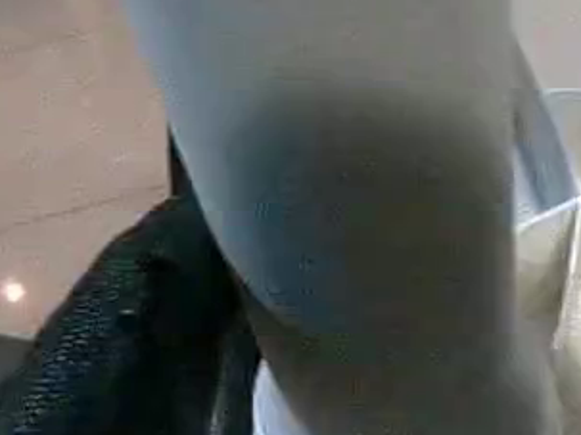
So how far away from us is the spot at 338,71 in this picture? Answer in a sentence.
Relative to the camera, the spot at 338,71 sits at a depth of 0.07m.
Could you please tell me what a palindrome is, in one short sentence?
A palindrome is a word or phrase that reads the same forwards and backwards.
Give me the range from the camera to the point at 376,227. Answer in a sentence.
The distance between the lens and the point at 376,227 is 0.08m.
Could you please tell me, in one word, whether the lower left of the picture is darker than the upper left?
Yes
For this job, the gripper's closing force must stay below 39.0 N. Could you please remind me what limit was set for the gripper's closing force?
39.0 N
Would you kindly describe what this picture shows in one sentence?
A large, blurry grey-beige surface with a dark shadow fills much of the view, with a dark textured item and pinkish-beige floor tiles to its left and pale objects to its right.
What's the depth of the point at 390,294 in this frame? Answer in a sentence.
Along the camera's viewing axis, the point at 390,294 is 0.08m out.
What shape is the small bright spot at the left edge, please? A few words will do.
Small and roundish
